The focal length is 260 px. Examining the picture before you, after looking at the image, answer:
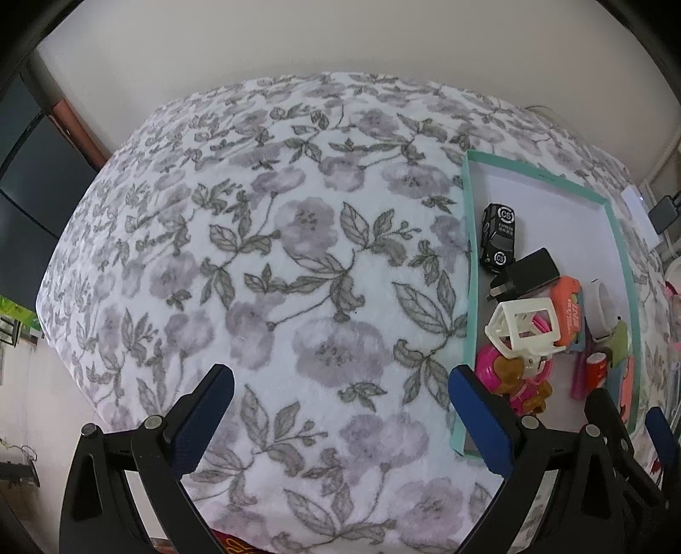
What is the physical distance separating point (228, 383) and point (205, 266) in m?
0.188

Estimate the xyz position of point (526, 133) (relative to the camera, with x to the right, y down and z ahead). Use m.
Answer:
(0.298, -0.255, 0.279)

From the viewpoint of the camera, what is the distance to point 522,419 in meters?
0.065

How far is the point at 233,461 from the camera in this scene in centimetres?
18.0

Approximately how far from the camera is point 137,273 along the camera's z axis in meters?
0.267

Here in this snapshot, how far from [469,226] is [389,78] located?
1.203 ft

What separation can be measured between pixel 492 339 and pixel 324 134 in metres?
0.314

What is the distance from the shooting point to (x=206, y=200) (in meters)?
0.290

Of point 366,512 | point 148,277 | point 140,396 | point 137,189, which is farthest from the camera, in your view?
point 137,189

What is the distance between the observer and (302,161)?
29.1 centimetres

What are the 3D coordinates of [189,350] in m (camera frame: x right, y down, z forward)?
(-0.147, 0.056, 0.222)

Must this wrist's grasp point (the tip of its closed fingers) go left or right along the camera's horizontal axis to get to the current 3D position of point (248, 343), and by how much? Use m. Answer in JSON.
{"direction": "left", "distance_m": 0.080}

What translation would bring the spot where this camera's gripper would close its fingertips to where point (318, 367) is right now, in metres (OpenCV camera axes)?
(-0.017, 0.025, 0.074)

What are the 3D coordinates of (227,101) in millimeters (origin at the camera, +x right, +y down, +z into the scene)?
(-237, -404, 405)

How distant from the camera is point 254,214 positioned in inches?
10.61

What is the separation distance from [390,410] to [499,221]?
18.8 cm

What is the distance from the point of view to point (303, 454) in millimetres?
179

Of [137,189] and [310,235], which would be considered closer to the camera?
[310,235]

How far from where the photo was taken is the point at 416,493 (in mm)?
157

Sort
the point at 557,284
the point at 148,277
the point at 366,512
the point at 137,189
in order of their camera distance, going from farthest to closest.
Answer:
the point at 137,189, the point at 148,277, the point at 557,284, the point at 366,512

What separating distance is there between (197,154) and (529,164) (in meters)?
0.504

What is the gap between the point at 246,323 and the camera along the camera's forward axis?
0.739ft

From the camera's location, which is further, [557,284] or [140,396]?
[140,396]

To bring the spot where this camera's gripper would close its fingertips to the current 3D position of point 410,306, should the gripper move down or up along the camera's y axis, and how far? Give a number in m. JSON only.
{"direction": "up", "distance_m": 0.023}

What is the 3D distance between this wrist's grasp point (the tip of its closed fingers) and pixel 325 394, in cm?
8.1

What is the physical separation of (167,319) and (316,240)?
182 mm

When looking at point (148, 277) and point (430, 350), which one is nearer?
point (430, 350)
